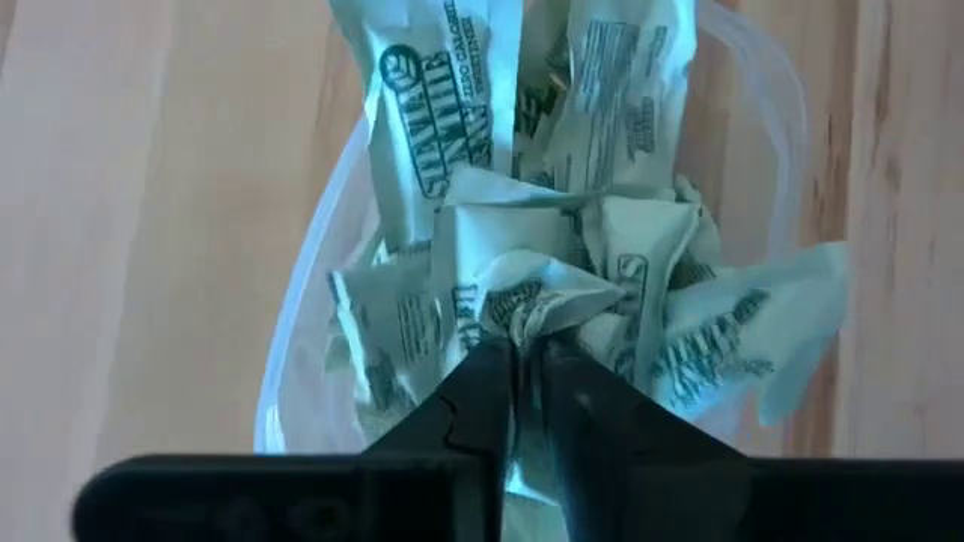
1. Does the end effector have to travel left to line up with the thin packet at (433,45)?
Yes
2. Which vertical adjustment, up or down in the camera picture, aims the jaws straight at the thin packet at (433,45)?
Up
